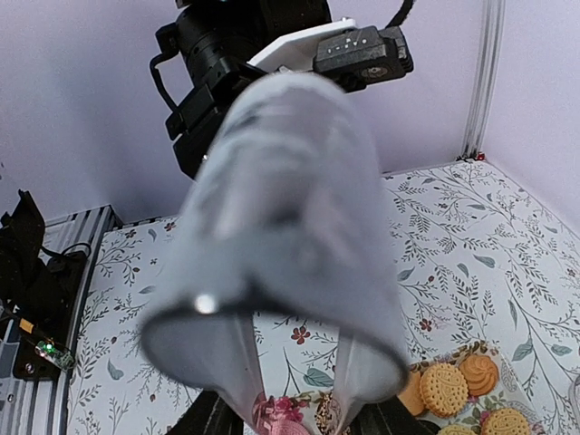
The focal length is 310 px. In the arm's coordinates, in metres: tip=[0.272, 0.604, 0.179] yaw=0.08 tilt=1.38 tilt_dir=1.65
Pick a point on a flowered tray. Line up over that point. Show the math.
Flowered tray: pixel (508, 394)
Spot straight below the gripper: below the picture
Error right in the picture ≈ 0.186 m
Error up in the picture ≈ 0.016 m
Picture right, in the arm's axes = (cos(yaw), sin(yaw)) = (cos(0.08), sin(0.08)) = (0.997, 0.080)
Picture up, in the arm's axes = (-sin(yaw), cos(yaw)) = (-0.080, 0.997)
Move = error right × picture right + error up × picture up = 0.186 × (0.997, 0.080) + 0.016 × (-0.080, 0.997) = (0.184, 0.031) m
Goal = tip + move = (0.272, 0.604) + (0.184, 0.031) = (0.456, 0.635) m
Length of the move = √(0.184² + 0.031²) = 0.187 m
Lined up before the move (within 0.02 m)? 0.187 ≥ 0.02, so no
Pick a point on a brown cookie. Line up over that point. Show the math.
Brown cookie: pixel (480, 371)
Spot straight below the gripper: below the picture
Error right in the picture ≈ 0.158 m
Error up in the picture ≈ 0.044 m
Picture right, in the arm's axes = (cos(yaw), sin(yaw)) = (cos(0.08), sin(0.08)) = (0.997, 0.080)
Picture up, in the arm's axes = (-sin(yaw), cos(yaw)) = (-0.080, 0.997)
Move = error right × picture right + error up × picture up = 0.158 × (0.997, 0.080) + 0.044 × (-0.080, 0.997) = (0.154, 0.057) m
Goal = tip + move = (0.272, 0.604) + (0.154, 0.057) = (0.426, 0.661) m
Length of the move = √(0.154² + 0.057²) = 0.164 m
Lined up before the move (within 0.02 m)? 0.164 ≥ 0.02, so no
